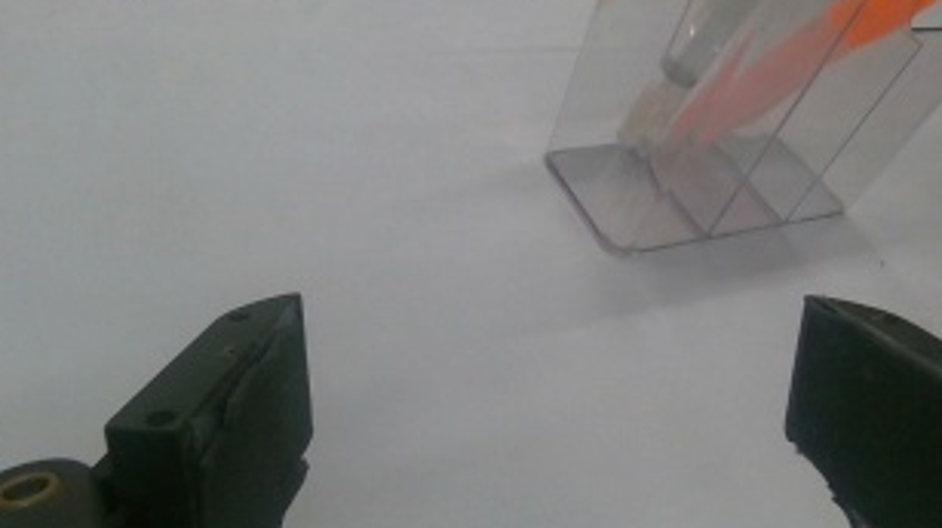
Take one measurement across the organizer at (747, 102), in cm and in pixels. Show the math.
Actual size ≈ 13.3 cm
Edges: (563, 104), (934, 104)
Size in pixels = 934 - 563 = 371 px
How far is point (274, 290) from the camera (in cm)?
19.8
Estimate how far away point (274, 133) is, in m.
0.242
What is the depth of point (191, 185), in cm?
21.8
